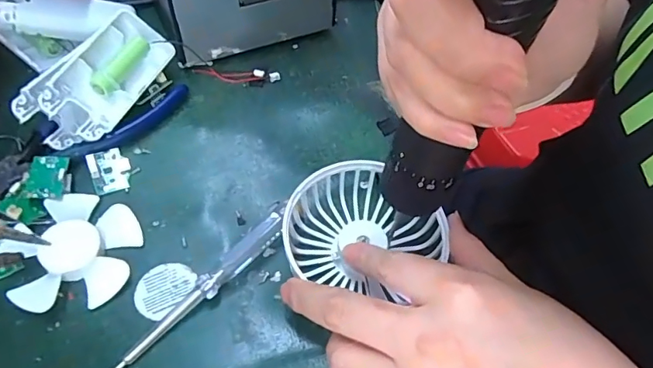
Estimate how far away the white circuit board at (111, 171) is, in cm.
30.8
